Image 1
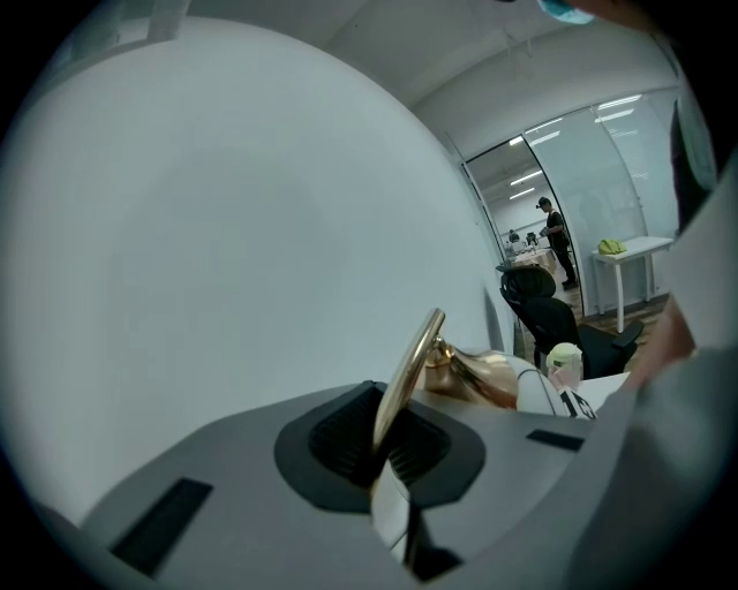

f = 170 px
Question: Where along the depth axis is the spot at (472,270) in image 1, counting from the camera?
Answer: 73.5 centimetres

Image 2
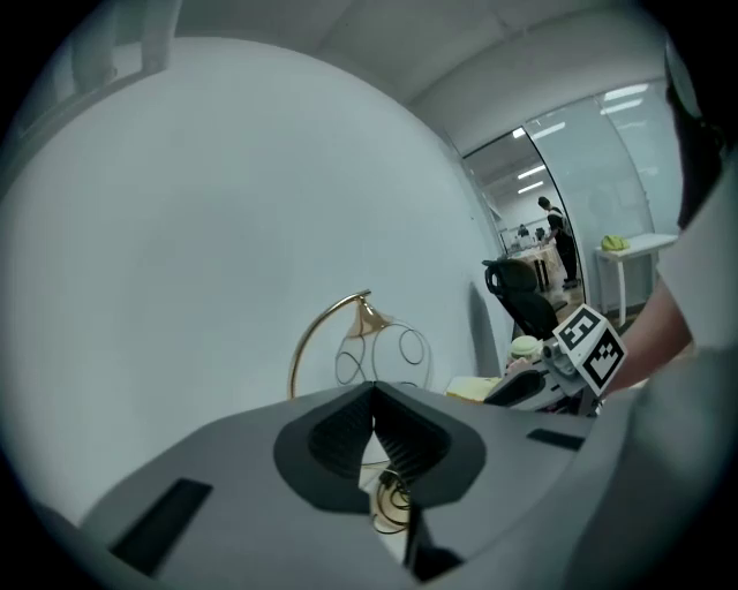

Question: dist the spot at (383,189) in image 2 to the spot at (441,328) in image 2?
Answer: 50.2 centimetres

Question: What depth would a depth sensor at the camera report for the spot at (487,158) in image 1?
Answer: 387.9 centimetres

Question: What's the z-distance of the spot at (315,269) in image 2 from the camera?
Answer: 31.2 centimetres

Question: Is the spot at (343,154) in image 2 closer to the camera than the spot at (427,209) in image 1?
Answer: Yes

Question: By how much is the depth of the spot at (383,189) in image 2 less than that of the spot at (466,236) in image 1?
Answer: 32.5 centimetres

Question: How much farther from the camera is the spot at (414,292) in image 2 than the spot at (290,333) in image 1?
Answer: 33.6 centimetres

